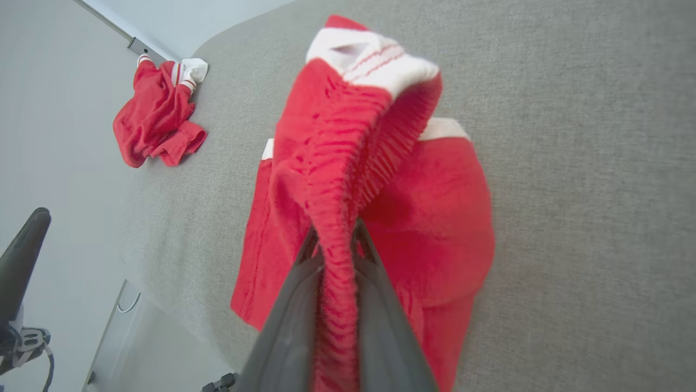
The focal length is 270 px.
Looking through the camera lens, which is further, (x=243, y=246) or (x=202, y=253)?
(x=202, y=253)

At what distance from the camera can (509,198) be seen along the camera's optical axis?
0.146 m

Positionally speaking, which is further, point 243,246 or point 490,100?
point 243,246

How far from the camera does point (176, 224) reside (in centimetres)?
32.5

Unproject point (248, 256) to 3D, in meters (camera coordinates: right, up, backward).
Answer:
(-0.081, -0.051, -0.219)

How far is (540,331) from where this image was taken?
0.126 meters

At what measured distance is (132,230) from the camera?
0.404 metres

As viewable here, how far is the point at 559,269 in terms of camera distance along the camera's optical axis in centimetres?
12.7

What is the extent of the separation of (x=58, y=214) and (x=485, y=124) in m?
1.098

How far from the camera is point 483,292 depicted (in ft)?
0.463

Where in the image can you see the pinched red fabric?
(348, 163)

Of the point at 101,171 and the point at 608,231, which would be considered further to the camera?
the point at 101,171

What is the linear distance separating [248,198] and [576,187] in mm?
244

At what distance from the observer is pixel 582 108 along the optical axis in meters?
0.141

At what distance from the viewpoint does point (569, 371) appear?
0.117 meters

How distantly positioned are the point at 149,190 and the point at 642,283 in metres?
0.516

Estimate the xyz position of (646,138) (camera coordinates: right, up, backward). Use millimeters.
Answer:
(146, 27, -123)

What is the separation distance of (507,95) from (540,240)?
90mm
